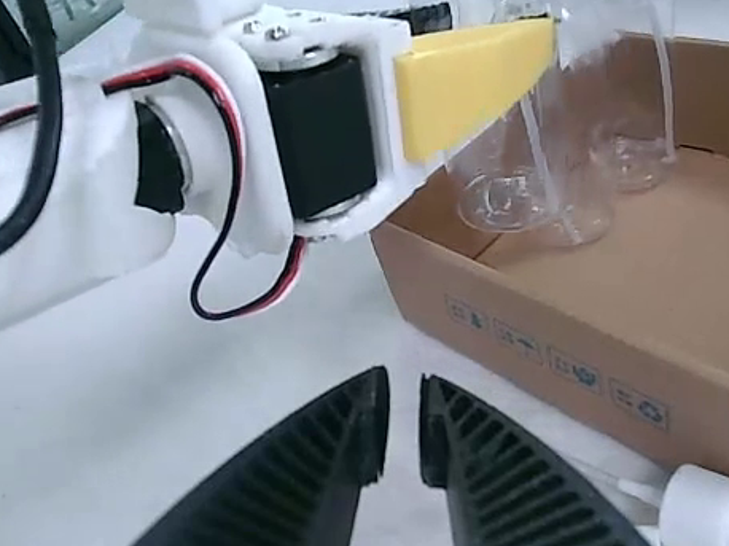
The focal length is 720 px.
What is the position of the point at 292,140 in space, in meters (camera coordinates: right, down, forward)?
(-0.015, -0.027, 0.149)

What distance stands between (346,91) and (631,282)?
18.6cm

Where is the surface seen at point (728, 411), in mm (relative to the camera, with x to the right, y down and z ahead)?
(97, 37, 184)

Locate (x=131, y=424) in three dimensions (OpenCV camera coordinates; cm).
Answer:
(-10.2, 6.7, 32.9)

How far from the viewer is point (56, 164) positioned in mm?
141

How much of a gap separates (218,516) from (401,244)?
0.176 m

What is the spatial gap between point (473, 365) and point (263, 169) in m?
0.166

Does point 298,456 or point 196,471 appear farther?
point 196,471

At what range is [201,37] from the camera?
0.156 metres

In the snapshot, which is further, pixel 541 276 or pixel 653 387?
pixel 541 276

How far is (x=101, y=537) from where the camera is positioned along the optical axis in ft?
0.947

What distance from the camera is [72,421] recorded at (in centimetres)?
34.3

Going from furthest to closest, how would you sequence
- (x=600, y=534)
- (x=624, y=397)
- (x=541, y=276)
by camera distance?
1. (x=541, y=276)
2. (x=624, y=397)
3. (x=600, y=534)

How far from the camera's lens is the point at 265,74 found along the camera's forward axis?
152 millimetres

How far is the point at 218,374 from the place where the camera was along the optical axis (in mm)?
336

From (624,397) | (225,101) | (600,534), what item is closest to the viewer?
(600,534)

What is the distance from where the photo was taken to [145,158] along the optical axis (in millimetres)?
156

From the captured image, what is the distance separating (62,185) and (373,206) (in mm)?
62

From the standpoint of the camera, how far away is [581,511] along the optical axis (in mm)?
95

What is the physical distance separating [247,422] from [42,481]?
9.3cm

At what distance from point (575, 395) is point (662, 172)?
141mm

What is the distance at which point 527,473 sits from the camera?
0.104 metres

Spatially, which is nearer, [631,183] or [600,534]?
[600,534]
